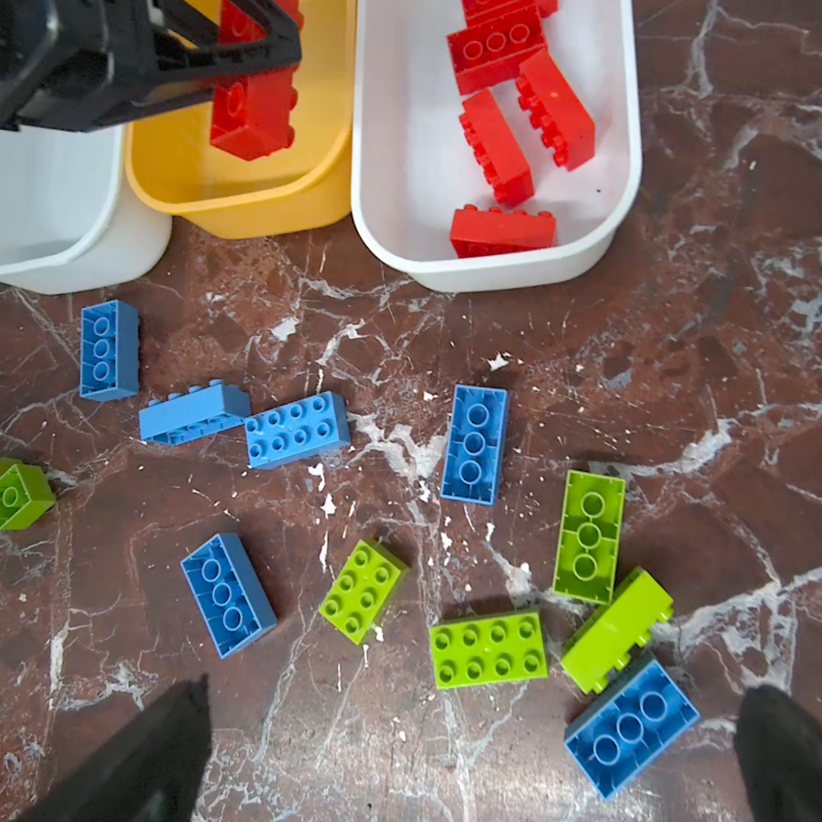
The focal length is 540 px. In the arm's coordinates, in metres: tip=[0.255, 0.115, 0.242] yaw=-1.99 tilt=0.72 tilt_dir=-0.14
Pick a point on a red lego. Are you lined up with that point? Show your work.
Red lego: at (487, 133)
Where the gripper would land if it went straight down: (551, 581)
Gap right in the picture ≈ -0.027 m
Gap up in the picture ≈ 0.257 m
Picture right, in the arm's axes = (cos(yaw), sin(yaw)) = (cos(-1.99), sin(-1.99)) = (-0.407, -0.913)
Picture up, in the arm's axes = (-sin(yaw), cos(yaw)) = (0.913, -0.407)
Move = gap right × picture right + gap up × picture up = -0.027 × (-0.407, -0.913) + 0.257 × (0.913, -0.407) = (0.246, -0.080) m
Goal = tip + move = (0.255, 0.115) + (0.246, -0.080) = (0.501, 0.035) m
Length of the move = √(0.246² + (-0.080)²) = 0.259 m
Lined up (within 0.02 m)? 0.259 ≥ 0.02, so no
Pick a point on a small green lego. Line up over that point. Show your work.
Small green lego: at (487, 651)
Where the gripper would land if it went straight down: (551, 581)
Gap right in the picture ≈ -0.036 m
Gap up in the picture ≈ -0.033 m
Picture right, in the arm's axes = (cos(yaw), sin(yaw)) = (cos(-1.99), sin(-1.99)) = (-0.407, -0.913)
Picture up, in the arm's axes = (-sin(yaw), cos(yaw)) = (0.913, -0.407)
Move = gap right × picture right + gap up × picture up = -0.036 × (-0.407, -0.913) + (-0.033) × (0.913, -0.407) = (-0.015, 0.046) m
Goal = tip + move = (0.255, 0.115) + (-0.015, 0.046) = (0.240, 0.161) m
Length of the move = √((-0.015)² + 0.046²) = 0.048 m
Lined up to begin with (within 0.02 m)? 0.048 ≥ 0.02, so no
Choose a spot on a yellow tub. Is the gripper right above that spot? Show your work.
Yellow tub: at (280, 193)
Where the gripper would land if it went straight down: (551, 581)
Gap right in the picture ≈ -0.150 m
Gap up in the picture ≈ 0.217 m
Picture right, in the arm's axes = (cos(yaw), sin(yaw)) = (cos(-1.99), sin(-1.99)) = (-0.407, -0.913)
Picture up, in the arm's axes = (-sin(yaw), cos(yaw)) = (0.913, -0.407)
Move = gap right × picture right + gap up × picture up = -0.150 × (-0.407, -0.913) + 0.217 × (0.913, -0.407) = (0.259, 0.049) m
Goal = tip + move = (0.255, 0.115) + (0.259, 0.049) = (0.514, 0.164) m
Length of the move = √(0.259² + 0.049²) = 0.264 m
Lined up (within 0.02 m)? 0.264 ≥ 0.02, so no
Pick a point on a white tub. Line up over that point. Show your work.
White tub: at (418, 176)
Where the gripper would land if it went straight down: (551, 581)
Gap right in the picture ≈ -0.082 m
Gap up in the picture ≈ 0.256 m
Picture right, in the arm's axes = (cos(yaw), sin(yaw)) = (cos(-1.99), sin(-1.99)) = (-0.407, -0.913)
Picture up, in the arm's axes = (-sin(yaw), cos(yaw)) = (0.913, -0.407)
Move = gap right × picture right + gap up × picture up = -0.082 × (-0.407, -0.913) + 0.256 × (0.913, -0.407) = (0.267, -0.029) m
Goal = tip + move = (0.255, 0.115) + (0.267, -0.029) = (0.522, 0.086) m
Length of the move = √(0.267² + (-0.029)²) = 0.269 m
Lined up to begin with (within 0.02 m)? 0.269 ≥ 0.02, so no
